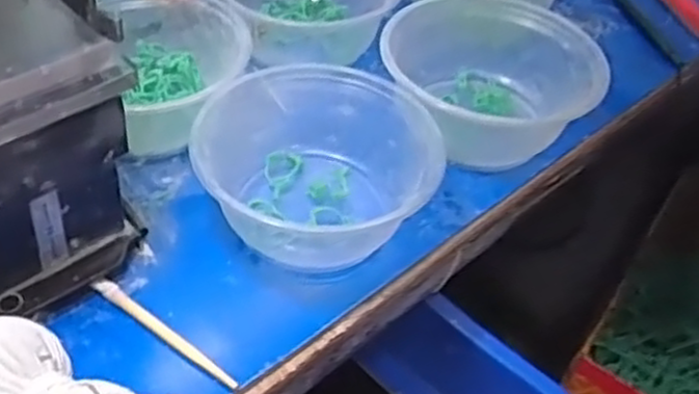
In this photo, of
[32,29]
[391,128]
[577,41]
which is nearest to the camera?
[32,29]

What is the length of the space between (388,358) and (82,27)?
0.326m

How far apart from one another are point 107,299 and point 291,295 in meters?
0.099

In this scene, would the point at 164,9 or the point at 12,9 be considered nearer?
the point at 12,9

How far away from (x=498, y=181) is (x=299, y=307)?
0.164 metres

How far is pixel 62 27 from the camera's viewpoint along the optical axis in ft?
1.082

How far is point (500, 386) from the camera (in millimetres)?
507

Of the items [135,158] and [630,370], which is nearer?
[135,158]

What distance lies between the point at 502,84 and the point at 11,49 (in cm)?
34.2

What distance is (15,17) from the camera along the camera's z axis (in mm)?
332

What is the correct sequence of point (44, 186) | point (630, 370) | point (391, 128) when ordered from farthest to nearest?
point (630, 370), point (391, 128), point (44, 186)

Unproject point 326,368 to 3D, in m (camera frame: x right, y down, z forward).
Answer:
(-0.013, 0.096, 0.444)

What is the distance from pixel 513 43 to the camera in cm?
54.8

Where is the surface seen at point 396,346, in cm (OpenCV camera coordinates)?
(3.1, 10.3, 55.2)

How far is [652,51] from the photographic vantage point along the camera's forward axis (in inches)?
24.58

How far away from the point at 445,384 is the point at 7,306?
29.1 cm

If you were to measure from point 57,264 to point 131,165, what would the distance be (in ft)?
0.319

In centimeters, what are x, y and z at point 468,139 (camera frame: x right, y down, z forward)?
(7.5, -3.6, 51.2)

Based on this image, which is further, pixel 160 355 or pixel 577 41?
pixel 577 41

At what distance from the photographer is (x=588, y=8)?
2.184ft

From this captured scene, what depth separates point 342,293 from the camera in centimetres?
44.0

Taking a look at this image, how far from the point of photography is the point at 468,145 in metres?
0.514

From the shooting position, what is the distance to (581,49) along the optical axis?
0.517 metres
